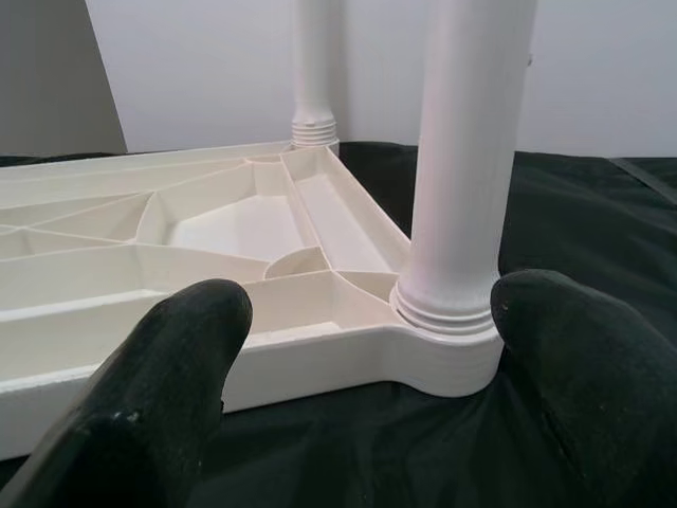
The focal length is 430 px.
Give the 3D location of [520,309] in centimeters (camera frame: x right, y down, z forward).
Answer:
(3.8, 1.3, 9.0)

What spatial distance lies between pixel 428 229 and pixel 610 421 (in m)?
0.110

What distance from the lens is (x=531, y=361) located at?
87 mm

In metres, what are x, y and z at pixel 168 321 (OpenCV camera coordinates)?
(-0.029, 0.012, 0.072)

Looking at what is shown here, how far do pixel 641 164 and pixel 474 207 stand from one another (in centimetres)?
41.3

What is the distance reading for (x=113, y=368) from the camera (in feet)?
0.205

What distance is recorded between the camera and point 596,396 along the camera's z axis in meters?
0.068

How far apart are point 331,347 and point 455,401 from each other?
60 mm

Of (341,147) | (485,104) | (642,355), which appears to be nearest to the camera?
(642,355)

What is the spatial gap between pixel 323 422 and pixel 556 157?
0.420 m

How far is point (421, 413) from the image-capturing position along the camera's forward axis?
0.597 ft

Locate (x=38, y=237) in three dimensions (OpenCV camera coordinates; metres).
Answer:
(-0.192, -0.007, 0.272)

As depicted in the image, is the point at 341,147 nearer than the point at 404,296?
No

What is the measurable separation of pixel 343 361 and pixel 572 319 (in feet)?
0.393

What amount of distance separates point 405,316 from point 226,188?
259mm

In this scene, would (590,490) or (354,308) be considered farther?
(354,308)

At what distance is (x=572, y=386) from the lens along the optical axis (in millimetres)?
73

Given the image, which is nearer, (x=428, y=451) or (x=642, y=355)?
(x=642, y=355)

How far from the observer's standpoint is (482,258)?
0.168 meters

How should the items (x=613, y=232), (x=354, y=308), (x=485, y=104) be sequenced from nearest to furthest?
(x=485, y=104) → (x=354, y=308) → (x=613, y=232)

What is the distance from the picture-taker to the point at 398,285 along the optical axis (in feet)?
0.629

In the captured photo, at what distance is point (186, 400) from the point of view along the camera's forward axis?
0.066 metres

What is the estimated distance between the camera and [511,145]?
156 mm
